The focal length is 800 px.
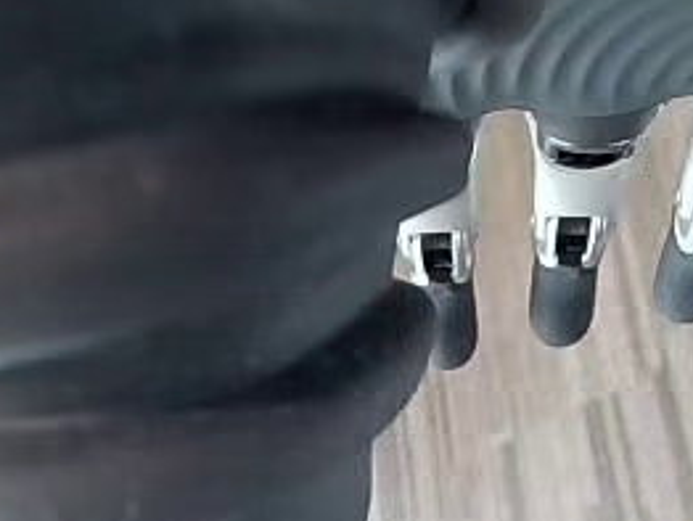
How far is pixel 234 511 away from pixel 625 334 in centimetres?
74.7

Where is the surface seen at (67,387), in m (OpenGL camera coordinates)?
(-0.019, -0.009, -0.057)

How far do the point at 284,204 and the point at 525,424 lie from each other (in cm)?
81.3

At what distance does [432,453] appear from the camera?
0.928 metres

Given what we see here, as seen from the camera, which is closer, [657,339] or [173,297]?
[173,297]

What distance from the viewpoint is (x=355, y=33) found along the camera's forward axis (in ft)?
0.190

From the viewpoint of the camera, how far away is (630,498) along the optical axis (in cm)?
69.0

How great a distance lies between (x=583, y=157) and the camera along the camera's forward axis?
0.442 feet

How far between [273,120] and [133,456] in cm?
2.5

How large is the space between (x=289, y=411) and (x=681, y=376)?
69.9 centimetres

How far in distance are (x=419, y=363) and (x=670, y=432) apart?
0.684m

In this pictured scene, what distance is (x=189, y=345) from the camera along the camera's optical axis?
5.6cm

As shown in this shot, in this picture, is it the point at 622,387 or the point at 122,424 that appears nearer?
the point at 122,424

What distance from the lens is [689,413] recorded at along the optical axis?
66.6 cm

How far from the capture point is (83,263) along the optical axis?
0.052 m

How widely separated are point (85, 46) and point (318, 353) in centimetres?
2.7

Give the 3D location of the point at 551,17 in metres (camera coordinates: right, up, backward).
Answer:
(0.021, 0.024, -0.082)

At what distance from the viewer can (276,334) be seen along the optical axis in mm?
60

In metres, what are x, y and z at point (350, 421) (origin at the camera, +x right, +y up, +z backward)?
(0.000, -0.013, -0.065)

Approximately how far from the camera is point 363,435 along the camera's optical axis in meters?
0.068
